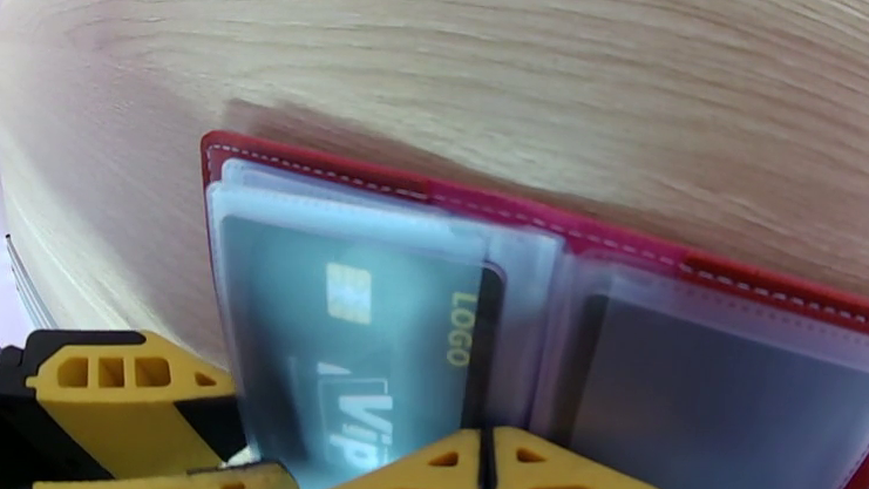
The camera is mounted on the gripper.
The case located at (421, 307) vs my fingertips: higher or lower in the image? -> higher
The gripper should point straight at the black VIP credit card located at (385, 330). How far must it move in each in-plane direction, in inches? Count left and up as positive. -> [0.8, 1.0]
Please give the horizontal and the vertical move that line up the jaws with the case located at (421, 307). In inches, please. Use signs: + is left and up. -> [0.5, 1.2]
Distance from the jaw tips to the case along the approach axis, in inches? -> 0.3
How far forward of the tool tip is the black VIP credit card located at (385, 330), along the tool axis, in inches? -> 0.4
